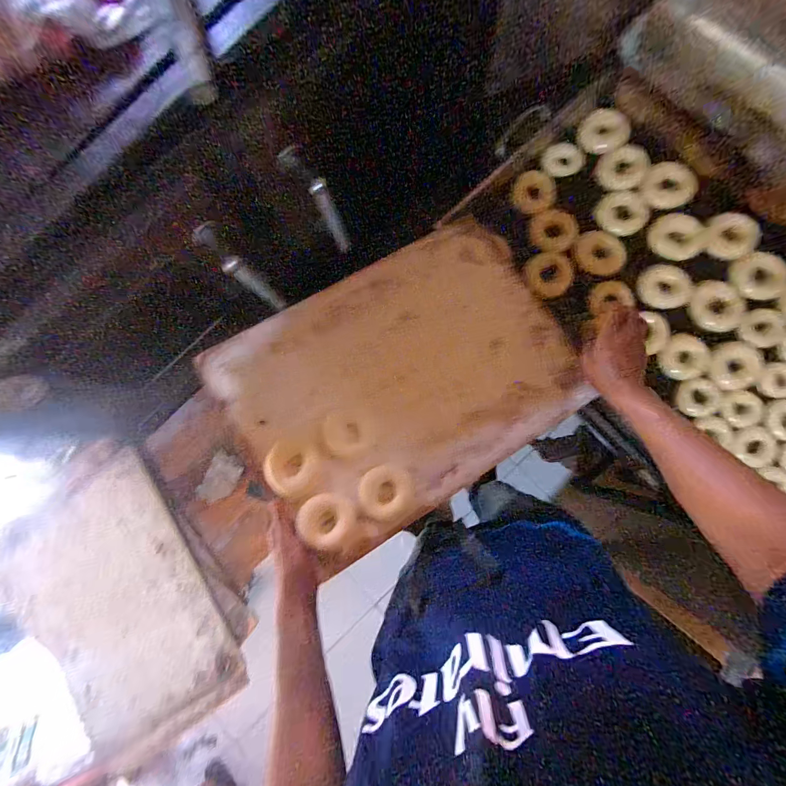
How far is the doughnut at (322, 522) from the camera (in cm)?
57.9
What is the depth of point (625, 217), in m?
0.79
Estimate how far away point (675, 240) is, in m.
0.78
